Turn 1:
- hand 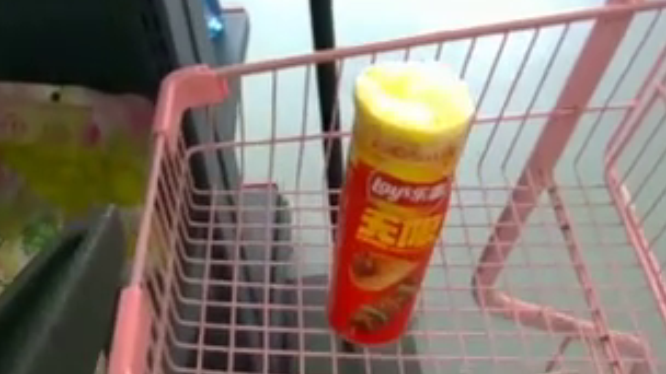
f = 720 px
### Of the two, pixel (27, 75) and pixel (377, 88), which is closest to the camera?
pixel (377, 88)

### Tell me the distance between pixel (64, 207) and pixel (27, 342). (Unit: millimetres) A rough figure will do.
504

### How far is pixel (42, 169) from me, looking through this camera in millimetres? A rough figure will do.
558

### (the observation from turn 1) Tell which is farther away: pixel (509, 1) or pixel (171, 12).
pixel (509, 1)

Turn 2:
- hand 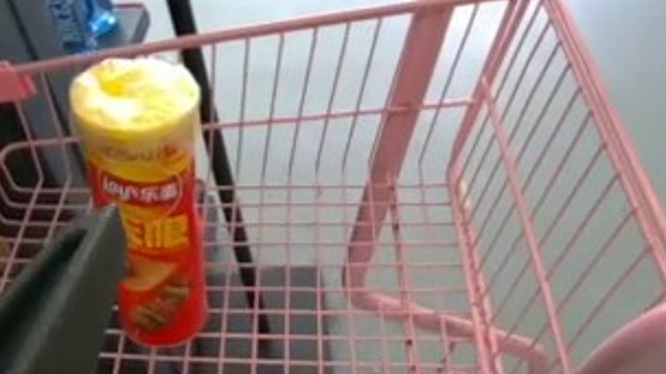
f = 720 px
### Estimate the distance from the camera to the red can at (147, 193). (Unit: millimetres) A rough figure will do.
371

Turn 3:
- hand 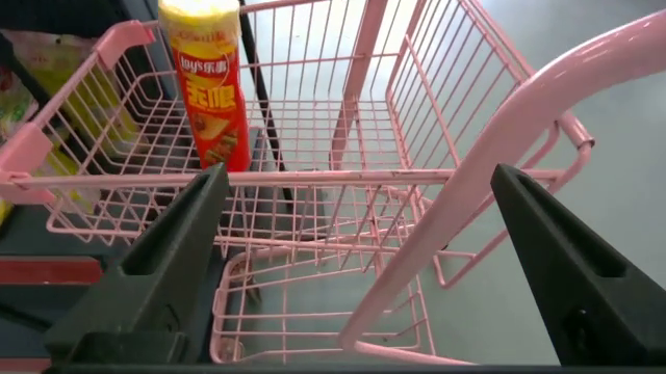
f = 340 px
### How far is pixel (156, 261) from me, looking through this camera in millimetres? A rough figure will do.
83

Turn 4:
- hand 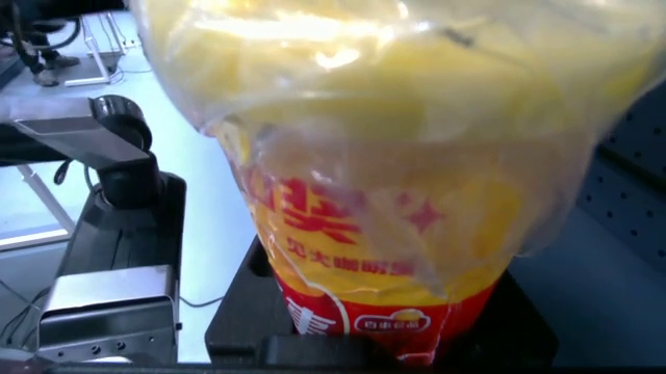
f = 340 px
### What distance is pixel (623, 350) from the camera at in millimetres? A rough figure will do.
244

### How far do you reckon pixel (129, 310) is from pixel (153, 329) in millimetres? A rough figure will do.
35

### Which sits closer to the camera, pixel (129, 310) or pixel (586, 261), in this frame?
pixel (586, 261)

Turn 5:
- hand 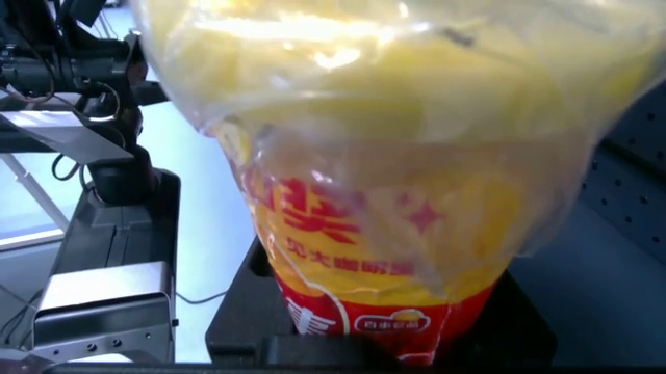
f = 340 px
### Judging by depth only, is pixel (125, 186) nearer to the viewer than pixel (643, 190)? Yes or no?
No

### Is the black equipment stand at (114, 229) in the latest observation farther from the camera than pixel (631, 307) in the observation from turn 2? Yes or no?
No

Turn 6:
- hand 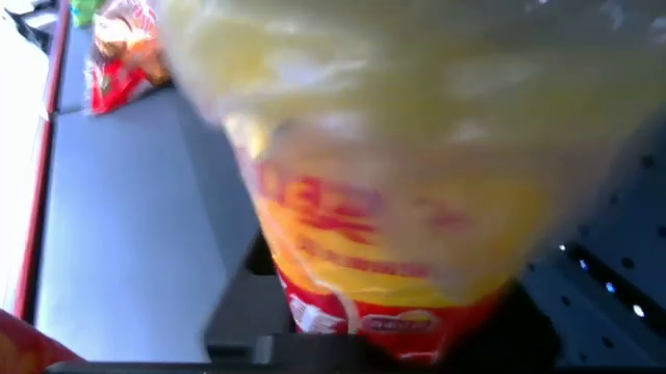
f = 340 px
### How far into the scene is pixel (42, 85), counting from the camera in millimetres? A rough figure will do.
377

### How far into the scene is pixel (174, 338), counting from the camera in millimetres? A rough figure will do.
199

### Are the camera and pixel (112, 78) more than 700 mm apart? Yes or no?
No

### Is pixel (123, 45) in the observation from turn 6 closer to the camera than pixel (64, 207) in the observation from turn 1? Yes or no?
Yes

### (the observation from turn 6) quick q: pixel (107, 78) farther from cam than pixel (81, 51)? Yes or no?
No

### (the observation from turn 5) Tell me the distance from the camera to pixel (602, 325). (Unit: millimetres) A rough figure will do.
250

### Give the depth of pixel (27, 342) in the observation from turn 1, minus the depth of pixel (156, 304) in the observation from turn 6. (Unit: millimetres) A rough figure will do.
-124

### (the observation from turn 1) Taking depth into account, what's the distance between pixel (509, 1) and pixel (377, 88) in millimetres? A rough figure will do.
1703

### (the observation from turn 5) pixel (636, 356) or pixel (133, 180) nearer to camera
pixel (636, 356)

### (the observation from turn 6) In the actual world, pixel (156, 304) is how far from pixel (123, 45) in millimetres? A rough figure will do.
292

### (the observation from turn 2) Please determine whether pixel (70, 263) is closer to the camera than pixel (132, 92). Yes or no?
Yes

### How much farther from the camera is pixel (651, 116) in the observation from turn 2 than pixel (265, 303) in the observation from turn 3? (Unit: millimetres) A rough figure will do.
704

